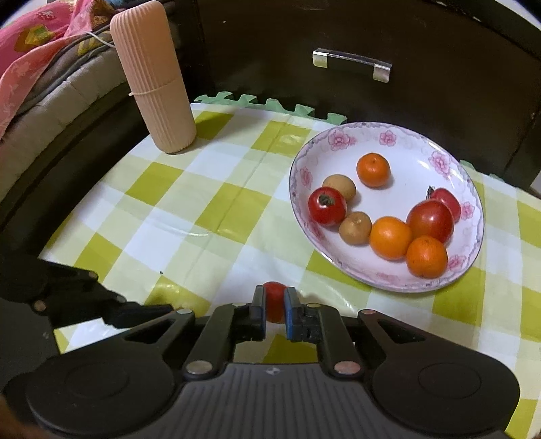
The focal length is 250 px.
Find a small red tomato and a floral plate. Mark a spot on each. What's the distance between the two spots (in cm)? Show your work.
Small red tomato: at (275, 299), depth: about 13.8 cm
Floral plate: at (304, 162), depth: about 22.2 cm
Gap in the image plane: about 10.6 cm
Depth gap = 22.2 - 13.8 = 8.4 cm
Straight-line distance = sqrt(gap in the image plane^2 + depth gap^2) = sqrt(10.6^2 + 8.4^2) = 13.5 cm
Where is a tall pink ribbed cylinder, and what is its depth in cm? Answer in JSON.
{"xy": [152, 78], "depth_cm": 19.5}
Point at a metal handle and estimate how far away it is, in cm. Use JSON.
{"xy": [352, 64], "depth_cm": 21.9}
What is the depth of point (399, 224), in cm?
16.9
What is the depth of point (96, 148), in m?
0.280
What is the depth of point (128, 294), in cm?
19.7
